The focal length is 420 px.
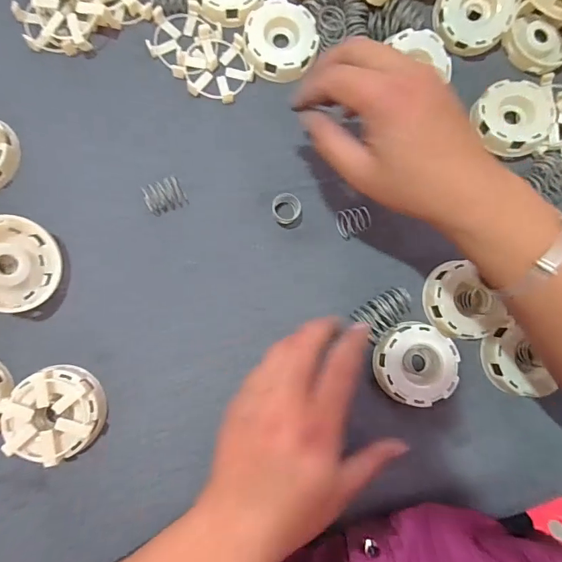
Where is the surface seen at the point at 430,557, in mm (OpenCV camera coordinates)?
(95, 175, 276)

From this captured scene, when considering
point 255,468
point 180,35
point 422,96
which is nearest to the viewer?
point 422,96

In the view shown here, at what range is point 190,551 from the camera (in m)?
0.26

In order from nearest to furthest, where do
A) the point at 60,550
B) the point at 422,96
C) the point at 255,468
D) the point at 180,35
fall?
the point at 422,96, the point at 255,468, the point at 60,550, the point at 180,35

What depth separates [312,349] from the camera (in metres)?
0.28

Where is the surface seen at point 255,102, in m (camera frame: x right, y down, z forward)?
(-0.023, -0.157, 0.362)

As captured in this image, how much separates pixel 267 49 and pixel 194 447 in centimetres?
33.4

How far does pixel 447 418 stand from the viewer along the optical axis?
1.170 ft

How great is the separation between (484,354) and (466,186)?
19.1 centimetres

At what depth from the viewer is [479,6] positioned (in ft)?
1.22

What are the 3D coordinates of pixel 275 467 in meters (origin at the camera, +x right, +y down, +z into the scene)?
(-0.003, 0.110, 0.254)

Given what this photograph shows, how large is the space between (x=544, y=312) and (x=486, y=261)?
0.151ft

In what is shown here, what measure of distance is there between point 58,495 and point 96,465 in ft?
0.11

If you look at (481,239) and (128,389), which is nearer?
(481,239)

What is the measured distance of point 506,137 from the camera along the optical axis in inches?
14.11

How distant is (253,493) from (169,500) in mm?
107

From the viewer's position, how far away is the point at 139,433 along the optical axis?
333 mm

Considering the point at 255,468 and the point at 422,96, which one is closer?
the point at 422,96

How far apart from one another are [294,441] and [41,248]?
9.41 inches

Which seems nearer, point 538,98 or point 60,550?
point 60,550

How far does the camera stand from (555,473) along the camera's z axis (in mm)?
363

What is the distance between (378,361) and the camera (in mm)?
352

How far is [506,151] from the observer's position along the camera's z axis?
14.52 inches
